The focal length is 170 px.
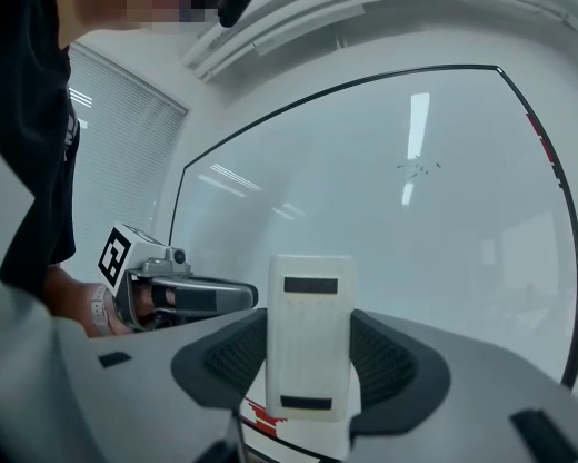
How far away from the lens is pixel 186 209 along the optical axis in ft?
2.147

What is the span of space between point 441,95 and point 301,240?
17.23 inches

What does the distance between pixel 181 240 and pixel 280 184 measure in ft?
1.647

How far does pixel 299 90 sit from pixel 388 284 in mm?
1182

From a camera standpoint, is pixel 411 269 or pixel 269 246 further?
pixel 269 246

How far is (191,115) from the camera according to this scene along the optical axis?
3.639 ft

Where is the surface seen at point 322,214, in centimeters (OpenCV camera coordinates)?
(6.5, -3.3, 31.5)

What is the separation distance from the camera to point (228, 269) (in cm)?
43.5

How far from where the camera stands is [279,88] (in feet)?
3.290

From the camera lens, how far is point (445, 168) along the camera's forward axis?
0.202 metres

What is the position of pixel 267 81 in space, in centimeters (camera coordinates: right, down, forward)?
(-20.9, -123.5, 111.7)

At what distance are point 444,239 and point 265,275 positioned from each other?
0.344 meters

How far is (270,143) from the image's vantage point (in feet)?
1.431

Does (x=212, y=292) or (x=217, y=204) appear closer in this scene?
(x=212, y=292)

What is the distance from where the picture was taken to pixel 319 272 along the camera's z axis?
0.370ft

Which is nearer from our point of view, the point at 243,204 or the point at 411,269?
the point at 411,269

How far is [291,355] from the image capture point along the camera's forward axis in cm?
10.0

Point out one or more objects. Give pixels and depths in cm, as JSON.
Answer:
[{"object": "white eraser", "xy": [309, 334], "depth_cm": 10.3}]
